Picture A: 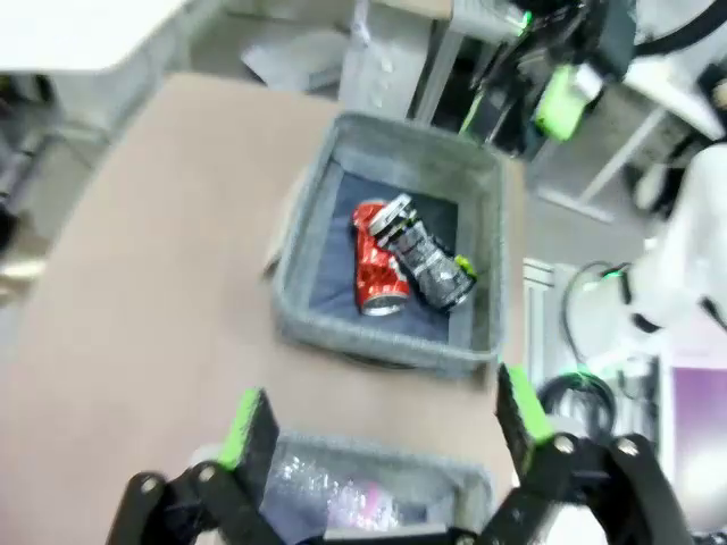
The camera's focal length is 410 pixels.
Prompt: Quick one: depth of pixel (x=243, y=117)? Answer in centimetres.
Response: The camera is separated from pixel (x=243, y=117) by 55.5 cm.

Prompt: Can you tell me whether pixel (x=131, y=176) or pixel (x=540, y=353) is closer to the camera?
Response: Between pixel (x=131, y=176) and pixel (x=540, y=353), the one that comes first in depth is pixel (x=131, y=176).

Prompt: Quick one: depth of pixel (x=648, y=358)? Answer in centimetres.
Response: The camera is separated from pixel (x=648, y=358) by 61.6 cm.

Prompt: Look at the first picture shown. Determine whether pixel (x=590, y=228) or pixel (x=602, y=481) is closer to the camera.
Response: Weighing pixel (x=590, y=228) against pixel (x=602, y=481) for camera distance, the nearer is pixel (x=602, y=481).

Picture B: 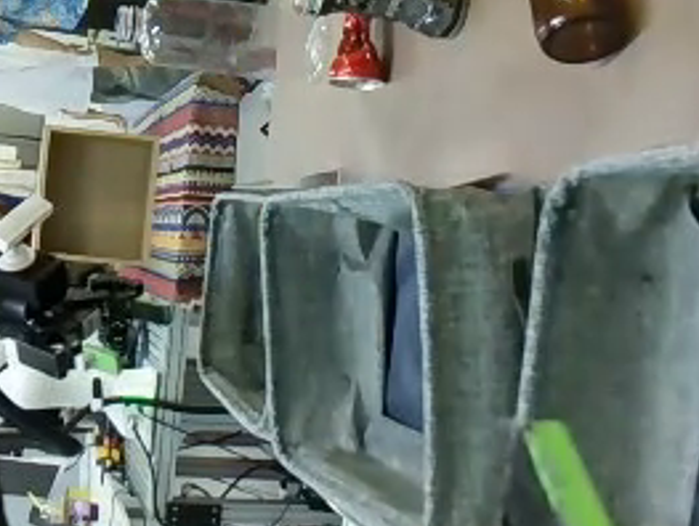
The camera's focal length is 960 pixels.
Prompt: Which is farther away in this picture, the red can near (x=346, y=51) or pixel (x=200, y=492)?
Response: Of the red can near (x=346, y=51) and pixel (x=200, y=492), the more remote from the camera is pixel (x=200, y=492).

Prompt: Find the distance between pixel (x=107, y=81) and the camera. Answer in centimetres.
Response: The image puts pixel (x=107, y=81) at a depth of 457.4 cm.

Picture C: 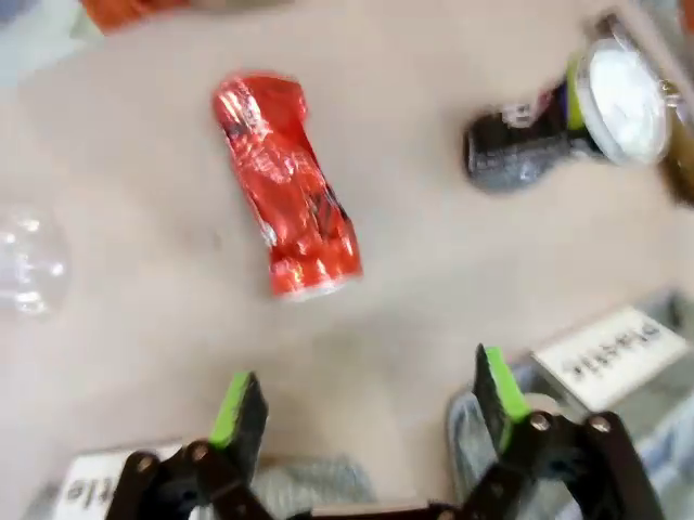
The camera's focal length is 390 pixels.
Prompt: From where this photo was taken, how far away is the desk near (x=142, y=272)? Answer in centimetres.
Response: The desk near (x=142, y=272) is at a depth of 22.1 cm.

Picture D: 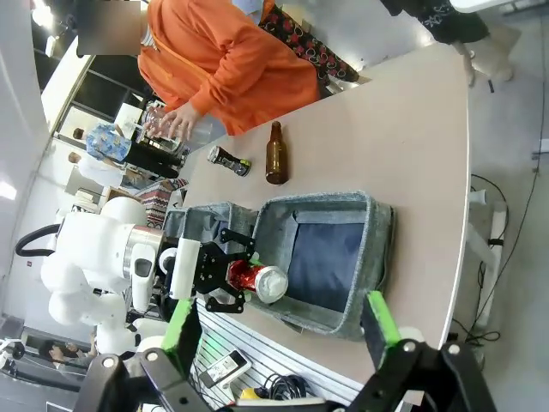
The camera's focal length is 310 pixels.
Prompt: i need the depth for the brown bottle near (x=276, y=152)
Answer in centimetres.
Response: The depth of the brown bottle near (x=276, y=152) is 78.2 cm.

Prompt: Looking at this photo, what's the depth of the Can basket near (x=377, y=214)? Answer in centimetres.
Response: The distance from the camera to the Can basket near (x=377, y=214) is 43.9 cm.

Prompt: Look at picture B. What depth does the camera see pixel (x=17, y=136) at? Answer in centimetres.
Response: Along the camera's viewing axis, pixel (x=17, y=136) is 565.0 cm out.

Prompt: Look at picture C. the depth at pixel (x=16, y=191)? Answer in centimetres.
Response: In camera coordinates, pixel (x=16, y=191) has a depth of 20.4 cm.

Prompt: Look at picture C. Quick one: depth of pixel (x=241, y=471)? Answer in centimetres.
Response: Along the camera's viewing axis, pixel (x=241, y=471) is 10.3 cm out.

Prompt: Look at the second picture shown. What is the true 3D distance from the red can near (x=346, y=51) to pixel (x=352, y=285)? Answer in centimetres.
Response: The vector from the red can near (x=346, y=51) to pixel (x=352, y=285) has a length of 21.6 cm.

